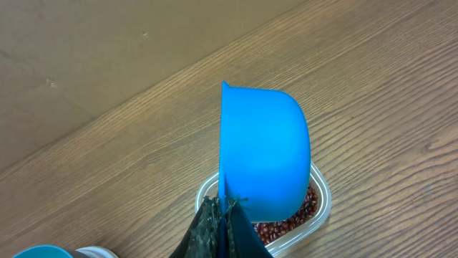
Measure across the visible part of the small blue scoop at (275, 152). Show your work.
Physical span: about 4.1 cm
Opposite edges: (219, 151), (309, 154)
Span in the image = sqrt((309 - 219)^2 + (154 - 151)^2) = 90 px
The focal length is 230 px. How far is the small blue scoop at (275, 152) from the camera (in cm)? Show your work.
Depth = focal length * physical span / span in the image = 230 * 4.1 / 90 = 10.5 cm
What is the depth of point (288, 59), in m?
0.457
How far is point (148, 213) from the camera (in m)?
0.383
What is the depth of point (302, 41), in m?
0.468
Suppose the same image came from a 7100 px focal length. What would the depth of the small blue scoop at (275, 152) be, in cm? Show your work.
Depth = focal length * physical span / span in the image = 7100 * 4.1 / 90 = 323.4 cm
